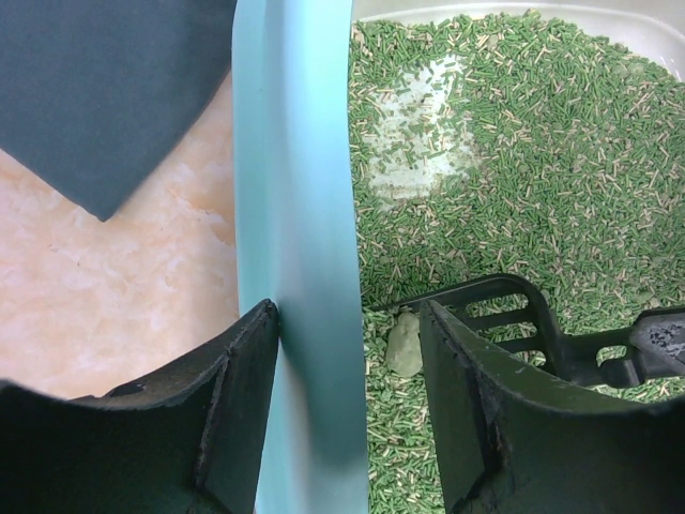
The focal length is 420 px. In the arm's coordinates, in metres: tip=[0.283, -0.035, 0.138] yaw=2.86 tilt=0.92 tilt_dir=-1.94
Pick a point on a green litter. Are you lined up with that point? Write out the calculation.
Green litter: pixel (517, 144)
Spot straight below the gripper: (350, 311)
Offset right in the picture ≈ 0.121 m
Offset up in the picture ≈ 0.099 m
Picture right, in the arm's axes = (cos(yaw), sin(yaw)) = (cos(2.86), sin(2.86)) = (-0.961, 0.278)
Picture up, in the arm's axes = (-sin(yaw), cos(yaw)) = (-0.278, -0.961)
Move = offset right · picture right + offset up · picture up = 0.121 · (-0.961, 0.278) + 0.099 · (-0.278, -0.961) = (-0.144, -0.062) m
Target = tip + move = (0.283, -0.035) + (-0.144, -0.062) = (0.139, -0.097) m
Distance to move = √((-0.144)² + (-0.062)²) = 0.157 m
Lined up (within 0.02 m)? 0.157 ≥ 0.02, so no
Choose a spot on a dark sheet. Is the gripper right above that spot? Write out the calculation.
Dark sheet: pixel (108, 80)
Spot straight below the gripper: (350, 311)
Offset right in the picture ≈ -0.126 m
Offset up in the picture ≈ 0.122 m
Picture right, in the arm's axes = (cos(yaw), sin(yaw)) = (cos(2.86), sin(2.86)) = (-0.961, 0.278)
Picture up, in the arm's axes = (-sin(yaw), cos(yaw)) = (-0.278, -0.961)
Move = offset right · picture right + offset up · picture up = -0.126 · (-0.961, 0.278) + 0.122 · (-0.278, -0.961) = (0.087, -0.152) m
Target = tip + move = (0.283, -0.035) + (0.087, -0.152) = (0.370, -0.187) m
Distance to move = √(0.087² + (-0.152)²) = 0.175 m
Lined up (within 0.02 m)? 0.175 ≥ 0.02, so no
